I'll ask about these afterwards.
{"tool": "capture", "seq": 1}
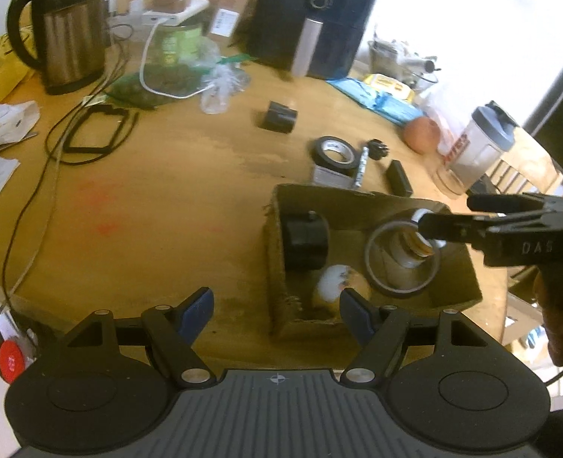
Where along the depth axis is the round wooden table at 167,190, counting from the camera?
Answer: 31.9 centimetres
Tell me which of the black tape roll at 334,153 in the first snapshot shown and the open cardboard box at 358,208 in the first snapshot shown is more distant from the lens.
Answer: The black tape roll
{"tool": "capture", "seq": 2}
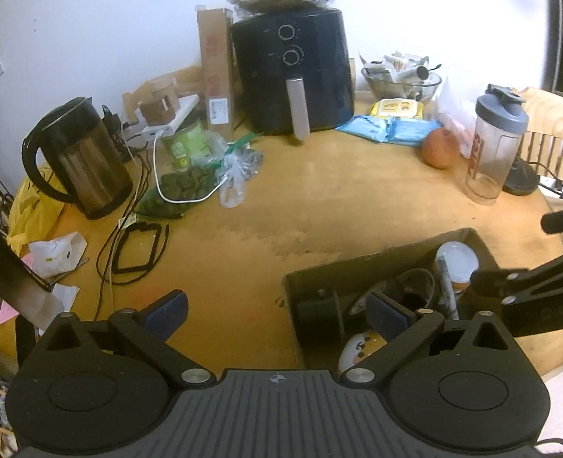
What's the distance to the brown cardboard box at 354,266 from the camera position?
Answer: 28.8 centimetres
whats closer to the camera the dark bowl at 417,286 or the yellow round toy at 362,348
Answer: The yellow round toy
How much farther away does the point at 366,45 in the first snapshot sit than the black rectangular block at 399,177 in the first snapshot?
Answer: 29.7 centimetres
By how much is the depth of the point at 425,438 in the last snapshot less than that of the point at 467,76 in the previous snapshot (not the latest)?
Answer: 43.3 centimetres
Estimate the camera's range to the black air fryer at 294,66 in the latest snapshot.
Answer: 49.5 centimetres
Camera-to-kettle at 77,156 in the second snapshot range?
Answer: 45.9 centimetres
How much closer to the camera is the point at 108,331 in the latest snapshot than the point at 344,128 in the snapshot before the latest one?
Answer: 40.7 centimetres
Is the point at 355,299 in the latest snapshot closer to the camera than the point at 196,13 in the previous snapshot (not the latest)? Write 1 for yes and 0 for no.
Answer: 1
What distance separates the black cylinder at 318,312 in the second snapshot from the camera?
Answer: 26.1 centimetres
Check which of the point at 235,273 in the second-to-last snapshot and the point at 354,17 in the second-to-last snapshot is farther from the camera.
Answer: The point at 354,17 in the second-to-last snapshot
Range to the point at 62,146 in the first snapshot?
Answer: 30.9 centimetres
